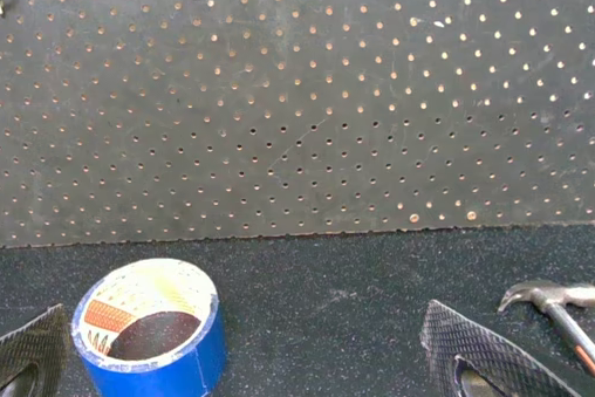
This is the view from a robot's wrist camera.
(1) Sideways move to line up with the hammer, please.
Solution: 0.209 meters right, roughly.
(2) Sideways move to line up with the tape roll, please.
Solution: 0.078 meters left, roughly.
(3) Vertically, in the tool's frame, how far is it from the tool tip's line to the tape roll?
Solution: Move 0.164 meters down.
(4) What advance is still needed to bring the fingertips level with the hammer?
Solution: It's 0.137 meters.
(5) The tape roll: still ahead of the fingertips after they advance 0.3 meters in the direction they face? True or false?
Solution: False.
